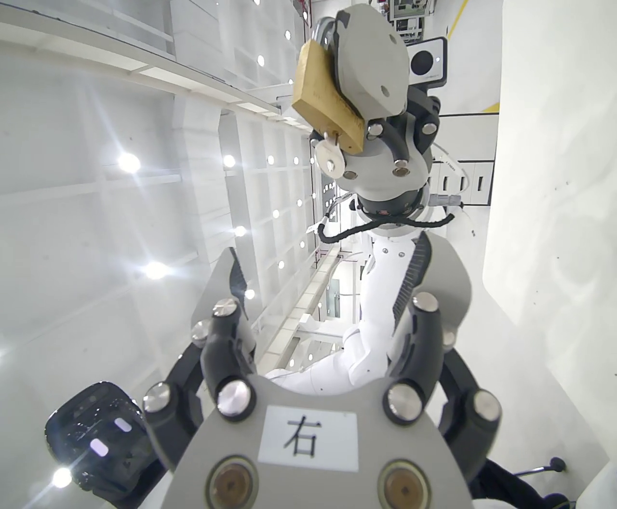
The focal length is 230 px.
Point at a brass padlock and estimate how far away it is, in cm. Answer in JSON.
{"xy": [324, 96], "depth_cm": 10.6}
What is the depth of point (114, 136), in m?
2.457
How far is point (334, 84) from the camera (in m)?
0.112
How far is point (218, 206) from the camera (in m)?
3.917
